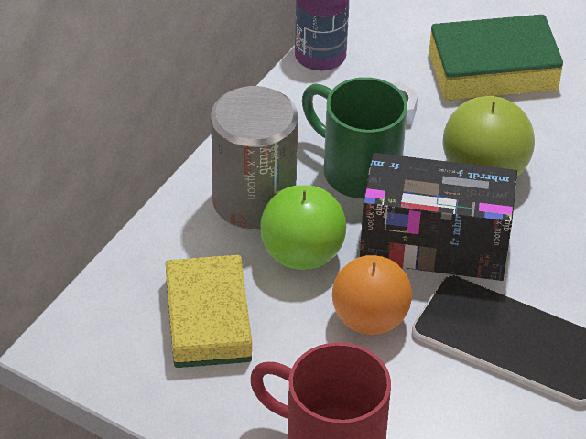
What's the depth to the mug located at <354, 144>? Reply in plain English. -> Roughly 1.58 metres from the viewpoint.
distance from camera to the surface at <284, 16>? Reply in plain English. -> About 2.29 metres from the camera.
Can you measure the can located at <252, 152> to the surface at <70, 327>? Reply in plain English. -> Roughly 0.21 metres.
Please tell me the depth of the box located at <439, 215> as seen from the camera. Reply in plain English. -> 1.51 metres.
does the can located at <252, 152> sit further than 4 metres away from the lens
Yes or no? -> No.
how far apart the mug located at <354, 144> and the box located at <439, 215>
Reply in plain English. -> Around 0.11 metres.
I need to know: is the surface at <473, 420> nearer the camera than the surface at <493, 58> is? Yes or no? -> Yes.
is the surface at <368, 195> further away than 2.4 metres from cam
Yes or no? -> No.
